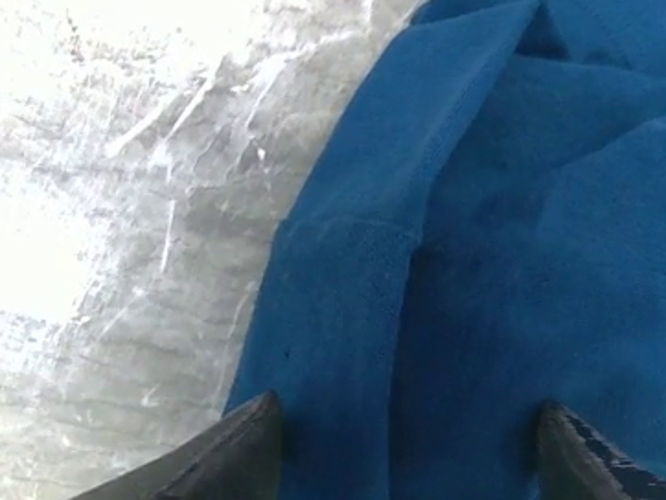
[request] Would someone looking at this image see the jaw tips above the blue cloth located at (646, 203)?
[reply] No.
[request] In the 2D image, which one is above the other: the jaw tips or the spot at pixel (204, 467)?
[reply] The jaw tips.
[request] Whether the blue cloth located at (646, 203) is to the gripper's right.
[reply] Yes.
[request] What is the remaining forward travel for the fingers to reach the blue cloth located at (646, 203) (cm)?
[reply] 3.7
